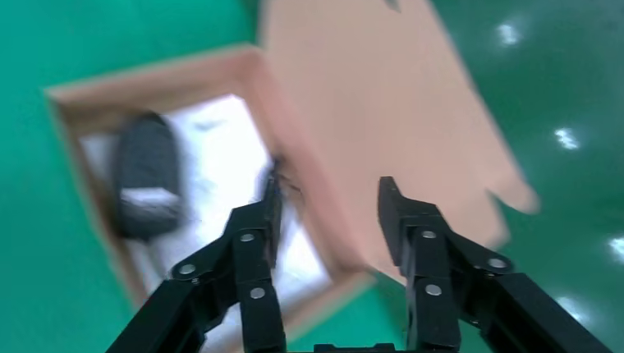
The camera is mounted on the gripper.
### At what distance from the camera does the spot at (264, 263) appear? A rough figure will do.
4in

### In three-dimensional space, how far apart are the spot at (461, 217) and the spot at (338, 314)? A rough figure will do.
7in

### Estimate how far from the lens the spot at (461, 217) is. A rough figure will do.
16in

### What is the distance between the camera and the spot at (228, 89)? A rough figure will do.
15in

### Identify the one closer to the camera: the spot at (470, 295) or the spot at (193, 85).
the spot at (470, 295)

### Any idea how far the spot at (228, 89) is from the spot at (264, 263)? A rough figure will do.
12in

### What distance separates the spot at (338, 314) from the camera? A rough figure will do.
14in

